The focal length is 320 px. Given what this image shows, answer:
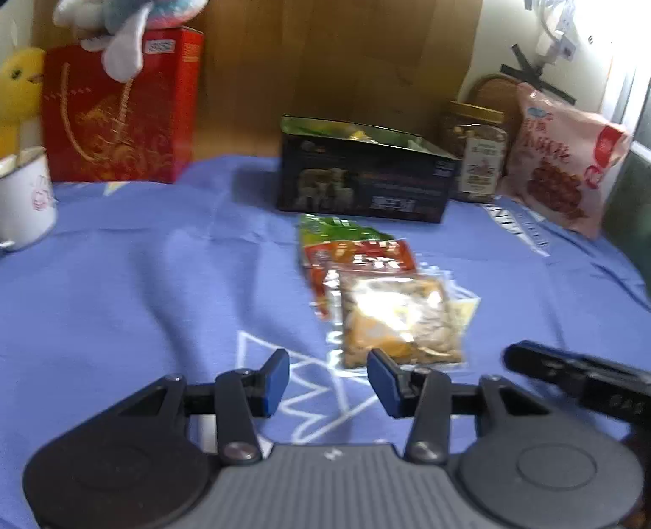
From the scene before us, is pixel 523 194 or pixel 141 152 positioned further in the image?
pixel 523 194

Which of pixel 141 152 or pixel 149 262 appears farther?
pixel 141 152

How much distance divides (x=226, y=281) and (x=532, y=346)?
0.206 m

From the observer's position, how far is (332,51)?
1.236 feet

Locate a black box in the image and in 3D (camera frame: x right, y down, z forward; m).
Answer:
[367,182], at (0.043, -0.085, 0.316)

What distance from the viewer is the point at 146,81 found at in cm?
26.7

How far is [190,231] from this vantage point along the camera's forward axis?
0.852 feet

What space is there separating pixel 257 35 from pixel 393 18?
0.194 meters

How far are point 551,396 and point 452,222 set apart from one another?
24.8 cm

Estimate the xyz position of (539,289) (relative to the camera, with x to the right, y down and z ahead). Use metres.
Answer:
(0.220, 0.023, 0.270)

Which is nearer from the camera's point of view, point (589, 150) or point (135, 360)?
point (135, 360)

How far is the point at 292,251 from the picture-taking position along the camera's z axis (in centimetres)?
26.1

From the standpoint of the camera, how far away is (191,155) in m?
0.405

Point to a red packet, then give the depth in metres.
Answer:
(359, 254), 0.246 metres

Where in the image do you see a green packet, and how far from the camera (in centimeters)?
(337,228), 28.6 centimeters

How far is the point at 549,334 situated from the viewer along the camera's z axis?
0.727ft

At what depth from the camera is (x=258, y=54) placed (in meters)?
0.364

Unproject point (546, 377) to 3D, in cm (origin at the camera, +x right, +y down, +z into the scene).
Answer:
(12.3, 6.1, 13.6)

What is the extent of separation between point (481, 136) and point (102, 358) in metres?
0.500

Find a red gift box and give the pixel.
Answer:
[117, 110]

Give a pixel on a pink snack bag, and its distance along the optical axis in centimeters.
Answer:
(566, 160), 39.3 centimeters

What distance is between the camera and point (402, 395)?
0.313ft

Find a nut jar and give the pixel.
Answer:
[478,156]
